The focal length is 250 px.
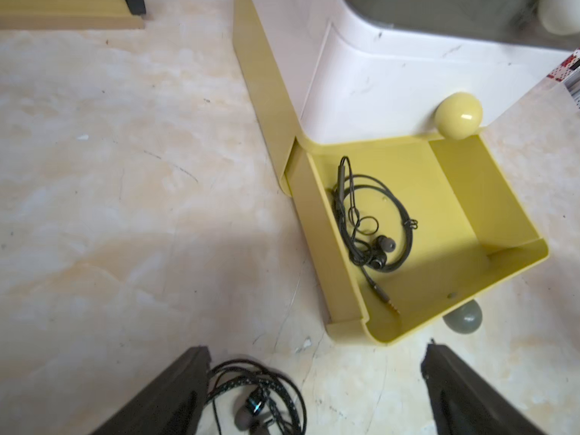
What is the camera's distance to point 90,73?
0.235m

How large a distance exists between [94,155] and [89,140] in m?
0.014

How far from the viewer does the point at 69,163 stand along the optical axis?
202mm

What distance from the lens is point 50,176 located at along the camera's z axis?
0.196 m

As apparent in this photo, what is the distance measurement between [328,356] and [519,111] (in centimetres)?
50.3

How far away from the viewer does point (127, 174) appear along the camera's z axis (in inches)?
8.20

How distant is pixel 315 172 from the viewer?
6.78 inches

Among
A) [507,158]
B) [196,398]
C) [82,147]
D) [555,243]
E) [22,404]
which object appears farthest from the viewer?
[507,158]

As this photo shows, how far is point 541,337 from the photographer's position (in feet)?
0.774

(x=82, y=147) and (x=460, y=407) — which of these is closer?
(x=460, y=407)

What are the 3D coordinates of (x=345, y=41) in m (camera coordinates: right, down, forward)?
(0.025, -0.074, 0.111)

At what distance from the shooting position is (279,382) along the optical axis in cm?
17.3

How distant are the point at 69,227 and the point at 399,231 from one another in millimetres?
257

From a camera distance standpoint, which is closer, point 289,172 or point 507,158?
point 289,172

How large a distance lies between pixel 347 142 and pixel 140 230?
158 mm

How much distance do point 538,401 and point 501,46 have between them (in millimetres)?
280

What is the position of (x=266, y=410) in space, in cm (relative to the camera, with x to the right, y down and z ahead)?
(-1.4, 11.6, 16.7)

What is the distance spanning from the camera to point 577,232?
12.40 inches

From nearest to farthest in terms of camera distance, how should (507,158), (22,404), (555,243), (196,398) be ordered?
(196,398) < (22,404) < (555,243) < (507,158)

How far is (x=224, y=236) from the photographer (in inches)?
8.10

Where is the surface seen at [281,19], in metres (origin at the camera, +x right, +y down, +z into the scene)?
(-0.004, -0.118, 0.162)

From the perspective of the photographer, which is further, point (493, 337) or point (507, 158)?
point (507, 158)

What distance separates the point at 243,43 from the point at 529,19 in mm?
224
